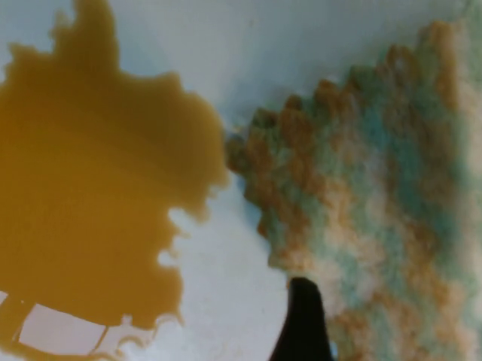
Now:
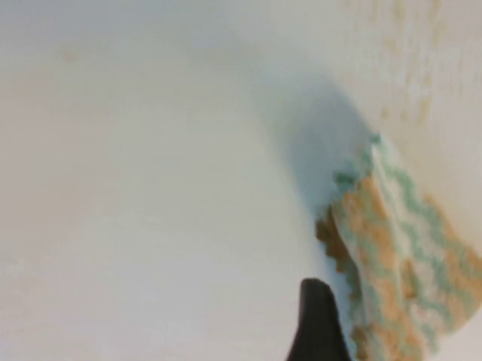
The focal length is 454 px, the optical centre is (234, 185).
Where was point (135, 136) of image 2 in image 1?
out of view
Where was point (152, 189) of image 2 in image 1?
out of view
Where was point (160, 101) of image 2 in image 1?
out of view
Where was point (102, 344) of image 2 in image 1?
out of view
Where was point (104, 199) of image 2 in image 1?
out of view
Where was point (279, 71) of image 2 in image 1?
out of view
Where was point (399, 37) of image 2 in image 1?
out of view
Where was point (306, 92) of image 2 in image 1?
out of view
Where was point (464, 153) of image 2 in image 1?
out of view
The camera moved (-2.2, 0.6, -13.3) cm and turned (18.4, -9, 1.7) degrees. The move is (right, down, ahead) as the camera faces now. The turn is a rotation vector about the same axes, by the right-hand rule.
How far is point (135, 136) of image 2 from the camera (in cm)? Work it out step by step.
Match in image 1: out of view, so can't triangulate
Depth ≈ 29.7 cm
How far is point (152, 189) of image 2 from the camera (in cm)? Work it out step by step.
Match in image 1: out of view, so can't triangulate
Depth ≈ 29.9 cm
